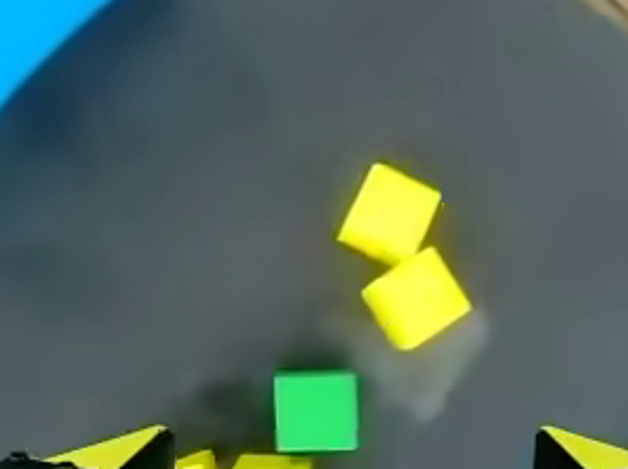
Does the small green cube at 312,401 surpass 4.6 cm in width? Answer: nope
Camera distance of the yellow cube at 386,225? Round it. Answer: around 19 cm
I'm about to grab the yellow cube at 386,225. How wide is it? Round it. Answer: around 3 cm
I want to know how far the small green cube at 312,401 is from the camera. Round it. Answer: around 17 cm
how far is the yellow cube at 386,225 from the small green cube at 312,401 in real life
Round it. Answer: around 7 cm
